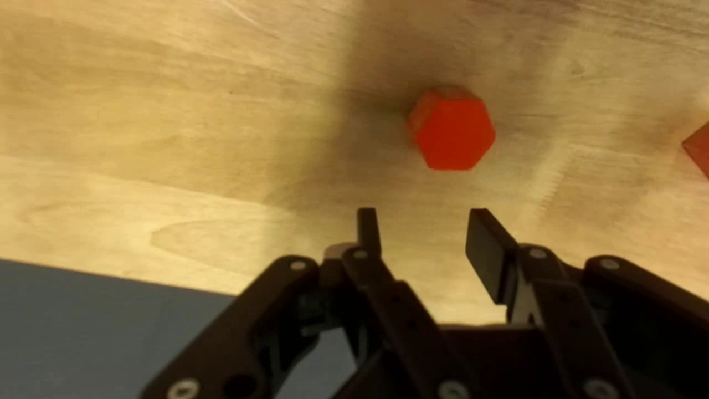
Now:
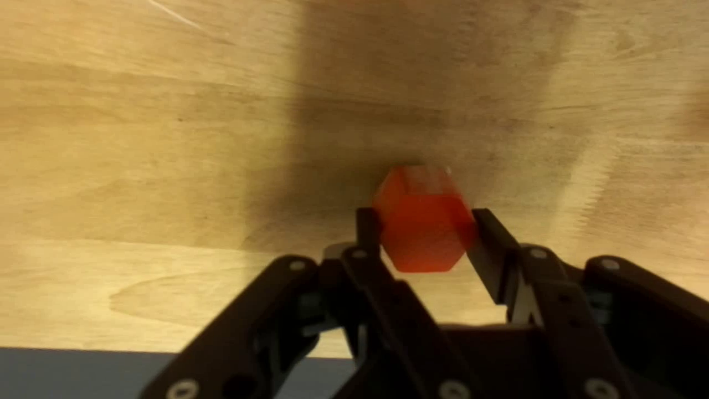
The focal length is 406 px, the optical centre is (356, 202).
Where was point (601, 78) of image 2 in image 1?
[559, 95]
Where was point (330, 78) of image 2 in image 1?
[350, 73]
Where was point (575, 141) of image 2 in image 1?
[537, 142]
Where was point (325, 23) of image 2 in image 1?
[351, 30]
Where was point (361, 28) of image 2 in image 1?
[377, 37]
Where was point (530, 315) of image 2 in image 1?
on the gripper
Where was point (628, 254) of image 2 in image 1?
[577, 243]
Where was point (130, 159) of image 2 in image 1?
[188, 120]
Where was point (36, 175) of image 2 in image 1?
[113, 124]
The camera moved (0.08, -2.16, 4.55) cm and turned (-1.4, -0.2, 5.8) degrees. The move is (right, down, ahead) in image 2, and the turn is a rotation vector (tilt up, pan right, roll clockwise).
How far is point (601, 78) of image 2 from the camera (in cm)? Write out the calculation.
In image 1: (559, 95)
Lens distortion: small
Without the rotation = (559, 95) rotated by (1.4, 0.2, -5.8) degrees = (550, 64)
Parallax in x = 550 - 601 = -51 px
Pixels from centre = 550 - 356 = 194 px
Depth = (focal length * move right - pixels from centre * move ahead) / parallax = (406 * 0.08 - 194 * 4.55) / (-51) = (32.48 - 882.7) / (-51) = -850.22 / (-51) = 16.7 cm
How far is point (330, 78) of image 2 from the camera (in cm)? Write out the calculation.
In image 1: (350, 73)
Lens distortion: small
Without the rotation = (350, 73) rotated by (1.4, 0.2, -5.8) degrees = (338, 63)
Parallax in y = 63 - 78 = -15 px
Pixels from centre = 63 - 202 = -139 px
Depth = (focal length * move down - pixels from centre * move ahead) / parallax = (406 * (-2.16) - (-139) * 4.55) / (-15) = (-876.96 - (-632.45)) / (-15) = -244.51 / (-15) = 16.3 cm
